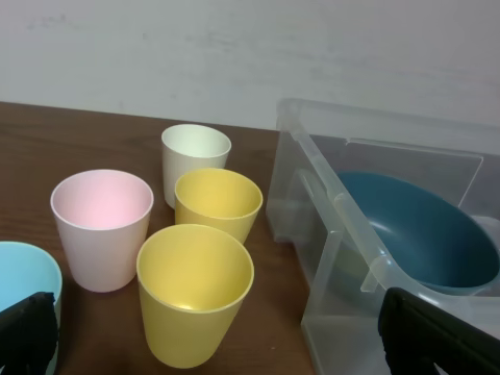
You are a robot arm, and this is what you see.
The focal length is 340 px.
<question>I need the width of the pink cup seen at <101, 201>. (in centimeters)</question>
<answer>6.8 cm.</answer>
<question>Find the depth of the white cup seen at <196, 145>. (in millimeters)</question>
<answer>390 mm.</answer>
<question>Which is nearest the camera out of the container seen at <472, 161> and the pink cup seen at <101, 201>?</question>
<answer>The pink cup.</answer>
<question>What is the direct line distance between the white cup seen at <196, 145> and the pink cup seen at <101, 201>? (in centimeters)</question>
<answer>13.7 cm.</answer>
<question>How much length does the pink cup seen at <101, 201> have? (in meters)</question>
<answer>0.097 m.</answer>
